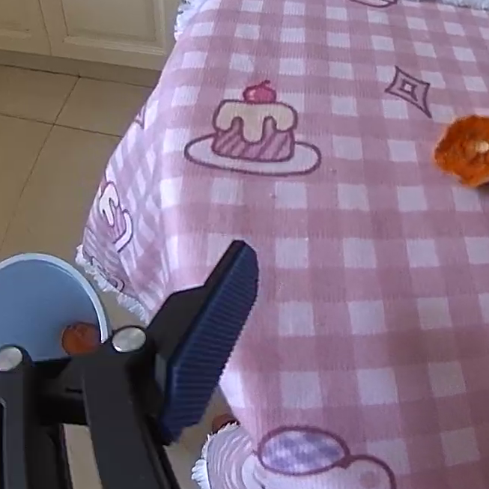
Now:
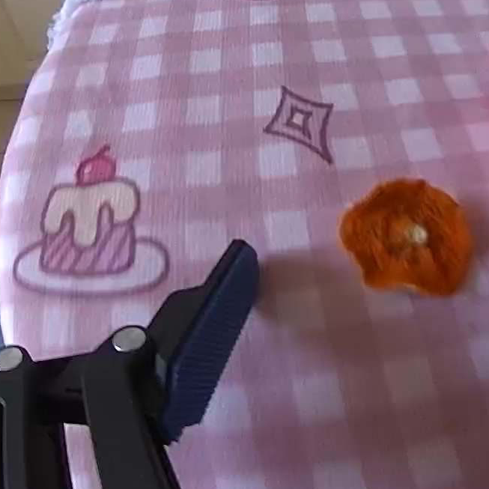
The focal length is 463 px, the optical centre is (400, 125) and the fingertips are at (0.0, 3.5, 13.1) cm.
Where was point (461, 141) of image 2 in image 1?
out of view
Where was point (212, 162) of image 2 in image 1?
[349, 103]
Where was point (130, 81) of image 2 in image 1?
[281, 41]
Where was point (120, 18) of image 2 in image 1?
out of view
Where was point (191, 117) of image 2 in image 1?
[332, 73]
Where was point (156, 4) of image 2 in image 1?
out of view
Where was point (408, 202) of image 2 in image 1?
[482, 128]
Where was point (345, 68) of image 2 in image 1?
[436, 62]
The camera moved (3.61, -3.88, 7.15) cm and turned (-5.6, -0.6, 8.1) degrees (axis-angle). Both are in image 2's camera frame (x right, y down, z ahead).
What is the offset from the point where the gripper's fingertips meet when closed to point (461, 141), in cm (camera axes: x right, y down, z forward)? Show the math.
Same point in image 1: out of view, so can't triangulate
Depth ~ 15.9 cm
Right of the camera = (x - centre x) * depth / focal length = (461 - 400) * 15.9 / 463 = 2.1 cm
Down from the camera = (y - centre y) * depth / focal length = (141 - 125) * 15.9 / 463 = 0.5 cm
From the fingertips = (right, down, depth) - fingertips = (2.1, 0.5, 15.9) - (0.0, 3.5, 13.1) = (2.1, -3.0, 2.8) cm
Between the fingers? no
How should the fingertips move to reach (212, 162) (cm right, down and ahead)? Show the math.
Same point in image 1: (349, 103)
Lens distortion: too large to triangulate
Depth ~ 13.7 cm
Right of the camera ~ -5.9 cm
Down from the camera ~ 1.2 cm
From the fingertips = (right, down, depth) - fingertips = (-5.9, 1.2, 13.7) - (0.0, 3.5, 13.1) = (-5.9, -2.3, 0.6) cm
Between the fingers? no
